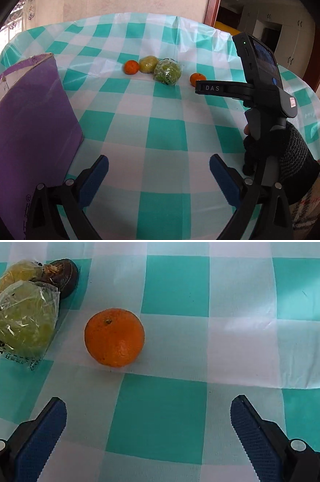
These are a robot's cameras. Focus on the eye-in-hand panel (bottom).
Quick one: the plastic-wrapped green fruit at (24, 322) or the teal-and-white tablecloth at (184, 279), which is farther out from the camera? the teal-and-white tablecloth
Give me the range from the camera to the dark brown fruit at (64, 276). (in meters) 0.190 m
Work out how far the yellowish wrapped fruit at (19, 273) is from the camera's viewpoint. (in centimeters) 18.9 cm
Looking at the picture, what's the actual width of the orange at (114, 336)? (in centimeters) 4.1 cm
